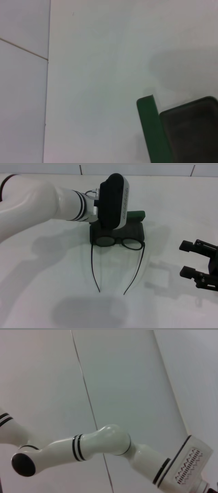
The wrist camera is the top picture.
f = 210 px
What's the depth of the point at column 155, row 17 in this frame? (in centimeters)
Approximately 30.4 centimeters.
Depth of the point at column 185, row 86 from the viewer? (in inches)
The depth is 10.0 inches.
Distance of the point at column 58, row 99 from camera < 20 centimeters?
no
